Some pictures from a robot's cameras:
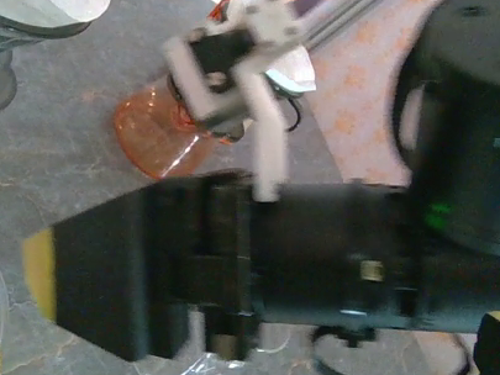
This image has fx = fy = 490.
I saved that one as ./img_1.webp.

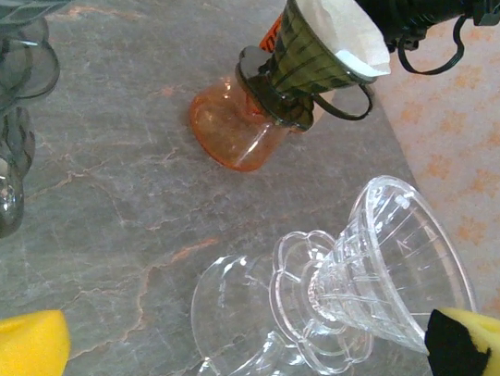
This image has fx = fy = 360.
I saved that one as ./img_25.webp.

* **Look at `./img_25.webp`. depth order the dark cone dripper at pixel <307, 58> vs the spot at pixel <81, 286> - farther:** the dark cone dripper at pixel <307, 58>
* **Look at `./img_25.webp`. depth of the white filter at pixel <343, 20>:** 27.6 centimetres
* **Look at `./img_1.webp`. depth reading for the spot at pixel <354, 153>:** 96.9 centimetres
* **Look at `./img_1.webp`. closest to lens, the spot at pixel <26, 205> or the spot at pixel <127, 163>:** the spot at pixel <26, 205>
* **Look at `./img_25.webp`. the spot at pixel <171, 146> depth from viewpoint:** 35.5 centimetres
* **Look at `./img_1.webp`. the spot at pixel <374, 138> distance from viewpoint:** 94.8 centimetres
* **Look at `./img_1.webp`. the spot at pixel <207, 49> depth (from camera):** 18.0 centimetres
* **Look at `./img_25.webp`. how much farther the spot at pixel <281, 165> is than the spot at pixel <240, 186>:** 6.8 centimetres
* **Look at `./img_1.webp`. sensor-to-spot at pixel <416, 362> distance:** 74.9 centimetres
